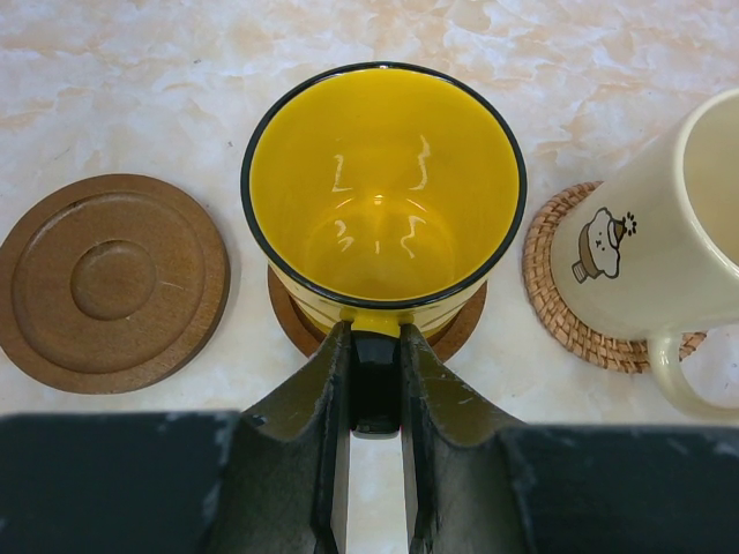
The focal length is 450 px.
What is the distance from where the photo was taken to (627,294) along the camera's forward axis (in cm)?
18.6

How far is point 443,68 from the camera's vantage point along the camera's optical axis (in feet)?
0.888

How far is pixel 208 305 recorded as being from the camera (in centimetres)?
21.4

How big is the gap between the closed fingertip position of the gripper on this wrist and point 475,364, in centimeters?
9.5

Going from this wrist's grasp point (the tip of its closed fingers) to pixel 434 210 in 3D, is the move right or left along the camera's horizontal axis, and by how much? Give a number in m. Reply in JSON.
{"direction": "right", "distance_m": 0.024}

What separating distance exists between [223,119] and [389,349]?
7.43 inches

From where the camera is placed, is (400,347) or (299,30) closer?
(400,347)

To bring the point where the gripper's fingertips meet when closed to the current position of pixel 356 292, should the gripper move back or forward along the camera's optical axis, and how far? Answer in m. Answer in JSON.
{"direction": "forward", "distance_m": 0.050}

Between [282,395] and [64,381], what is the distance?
0.552 ft

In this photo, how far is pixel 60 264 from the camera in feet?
0.709

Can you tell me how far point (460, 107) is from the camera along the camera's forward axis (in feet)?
0.494

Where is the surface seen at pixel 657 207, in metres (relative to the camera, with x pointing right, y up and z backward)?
(0.097, 0.024, -0.154)

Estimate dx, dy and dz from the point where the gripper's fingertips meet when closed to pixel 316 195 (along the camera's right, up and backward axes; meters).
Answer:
(-0.024, 0.052, -0.031)

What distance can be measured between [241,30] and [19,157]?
14.2 centimetres

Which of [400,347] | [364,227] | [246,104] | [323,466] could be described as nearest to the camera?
[323,466]

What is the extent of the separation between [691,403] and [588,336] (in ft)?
0.169

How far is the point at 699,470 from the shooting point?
0.103 feet

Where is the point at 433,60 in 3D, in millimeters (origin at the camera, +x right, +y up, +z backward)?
(35, 132, -272)

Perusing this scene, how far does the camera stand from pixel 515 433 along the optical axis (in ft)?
0.110

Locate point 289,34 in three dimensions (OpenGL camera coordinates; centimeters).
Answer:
(-5.2, 14.7, -26.9)

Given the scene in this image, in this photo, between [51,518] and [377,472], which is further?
[377,472]

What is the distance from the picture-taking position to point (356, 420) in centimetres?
12.2

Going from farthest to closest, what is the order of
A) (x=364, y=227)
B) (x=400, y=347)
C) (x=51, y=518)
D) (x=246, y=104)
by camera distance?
1. (x=246, y=104)
2. (x=364, y=227)
3. (x=400, y=347)
4. (x=51, y=518)

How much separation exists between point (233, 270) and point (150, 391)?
7.0cm

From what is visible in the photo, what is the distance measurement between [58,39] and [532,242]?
0.293m

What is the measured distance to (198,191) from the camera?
0.240 metres

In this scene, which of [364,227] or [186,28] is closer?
[364,227]
